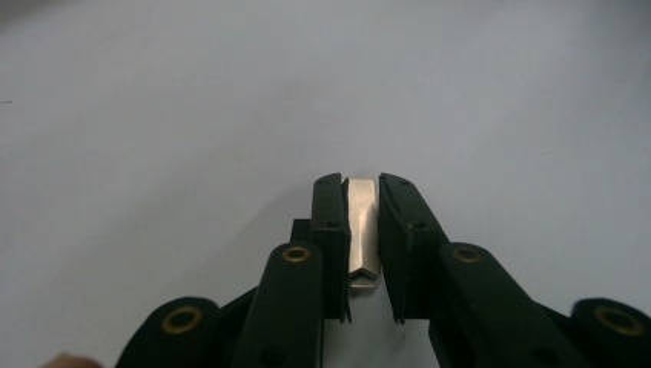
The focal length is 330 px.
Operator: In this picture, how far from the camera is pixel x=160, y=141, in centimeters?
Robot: 12.6
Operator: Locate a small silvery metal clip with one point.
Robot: x=361, y=230
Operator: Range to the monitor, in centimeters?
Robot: no monitor in this image
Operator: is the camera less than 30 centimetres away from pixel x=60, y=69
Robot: yes
